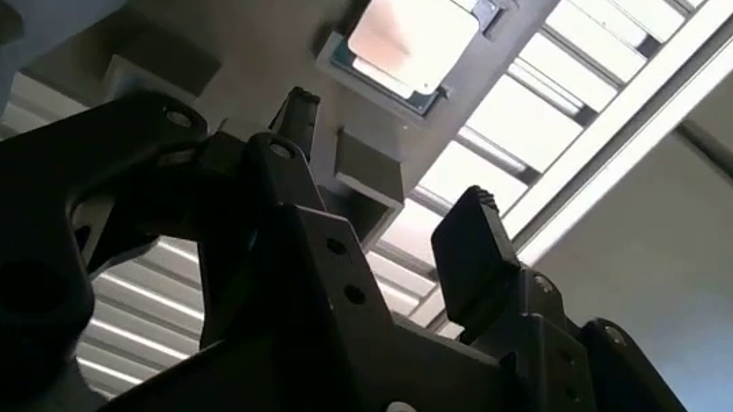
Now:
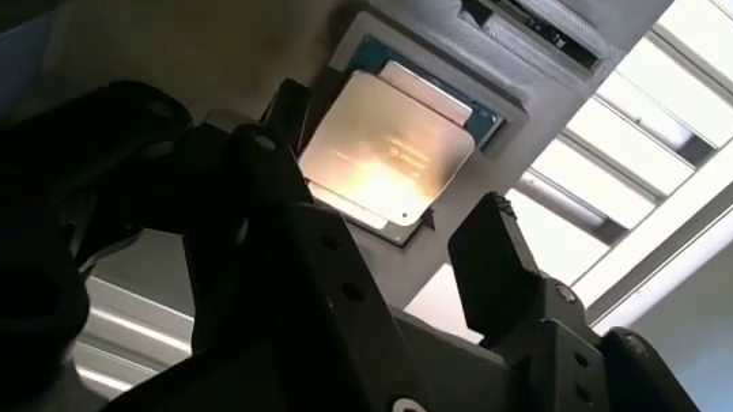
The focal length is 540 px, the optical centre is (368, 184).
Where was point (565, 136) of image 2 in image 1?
[545, 31]
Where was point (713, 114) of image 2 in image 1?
[659, 12]
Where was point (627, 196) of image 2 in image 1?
[596, 83]
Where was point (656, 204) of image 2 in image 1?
[618, 91]
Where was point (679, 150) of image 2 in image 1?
[636, 47]
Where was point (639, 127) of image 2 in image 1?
[604, 29]
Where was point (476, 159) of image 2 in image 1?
[479, 40]
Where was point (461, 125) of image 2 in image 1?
[469, 11]
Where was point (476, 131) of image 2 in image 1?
[480, 16]
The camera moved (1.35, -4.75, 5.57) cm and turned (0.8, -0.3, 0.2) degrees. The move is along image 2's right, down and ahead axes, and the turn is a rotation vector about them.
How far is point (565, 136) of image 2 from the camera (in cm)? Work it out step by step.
In image 1: (545, 31)
Lens distortion: small
Without the rotation = (545, 31) rotated by (-0.8, 0.3, -0.2) degrees = (547, 38)
Parallax in y = 38 - 136 = -98 px
Pixels from centre = 38 - 184 = -146 px
Depth = (focal length * move down - pixels from centre * move ahead) / parallax = (540 * (-4.75) - (-146) * 5.57) / (-98) = (-2565 - (-813.22)) / (-98) = -1751.78 / (-98) = 17.9 cm
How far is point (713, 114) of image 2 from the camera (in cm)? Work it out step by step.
In image 1: (659, 12)
Lens distortion: small
Without the rotation = (659, 12) rotated by (-0.8, 0.3, -0.2) degrees = (661, 19)
Parallax in y = 19 - 114 = -95 px
Pixels from centre = 19 - 184 = -165 px
Depth = (focal length * move down - pixels from centre * move ahead) / parallax = (540 * (-4.75) - (-165) * 5.57) / (-95) = (-2565 - (-919.05)) / (-95) = -1645.95 / (-95) = 17.3 cm
